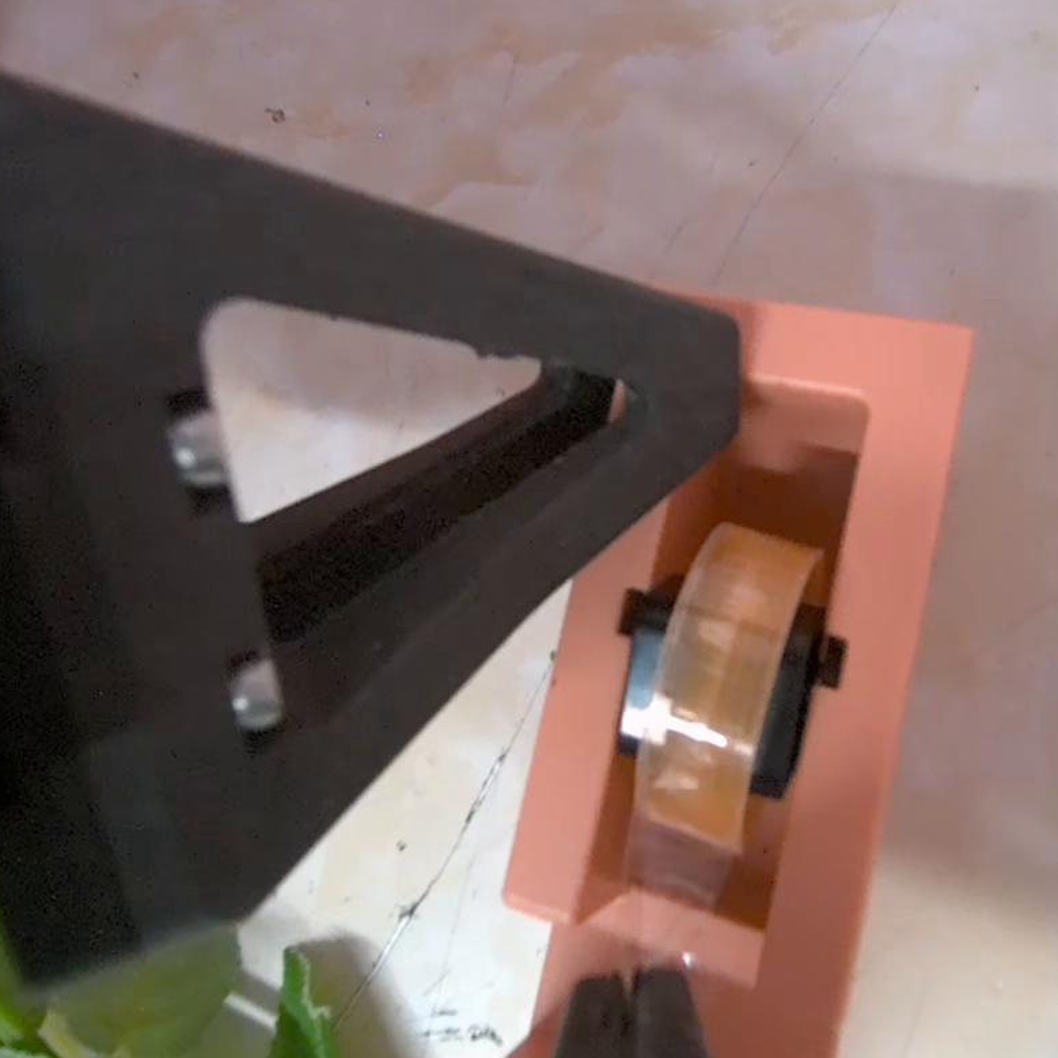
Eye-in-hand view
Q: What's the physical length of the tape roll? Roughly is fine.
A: It comes to about 5 cm.
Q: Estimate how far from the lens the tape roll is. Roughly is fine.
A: Maybe 11 cm.
